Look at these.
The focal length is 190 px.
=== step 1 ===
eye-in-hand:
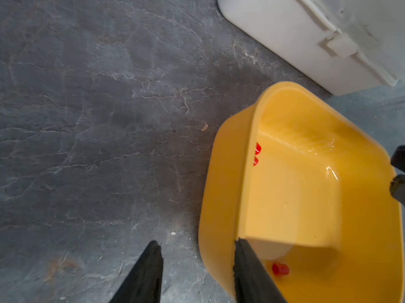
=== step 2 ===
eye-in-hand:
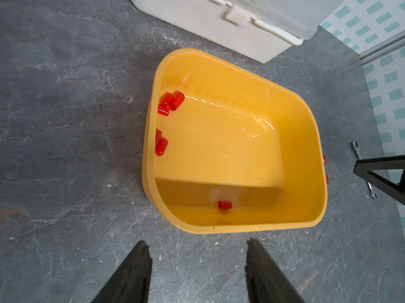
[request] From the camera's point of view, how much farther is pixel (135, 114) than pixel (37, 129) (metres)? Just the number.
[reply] 0.049
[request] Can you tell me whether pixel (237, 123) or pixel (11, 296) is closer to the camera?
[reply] pixel (11, 296)
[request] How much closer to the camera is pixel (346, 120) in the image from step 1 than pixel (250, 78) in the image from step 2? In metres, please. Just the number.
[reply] 0.037
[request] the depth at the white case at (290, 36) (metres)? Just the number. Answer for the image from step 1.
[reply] 0.209
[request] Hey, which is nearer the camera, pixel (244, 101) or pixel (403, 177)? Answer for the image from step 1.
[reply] pixel (403, 177)
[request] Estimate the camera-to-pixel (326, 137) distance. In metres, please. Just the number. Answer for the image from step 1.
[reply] 0.223
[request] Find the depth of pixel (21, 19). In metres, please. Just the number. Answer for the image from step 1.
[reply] 0.114
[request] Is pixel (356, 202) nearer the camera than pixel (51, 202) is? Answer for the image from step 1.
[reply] No
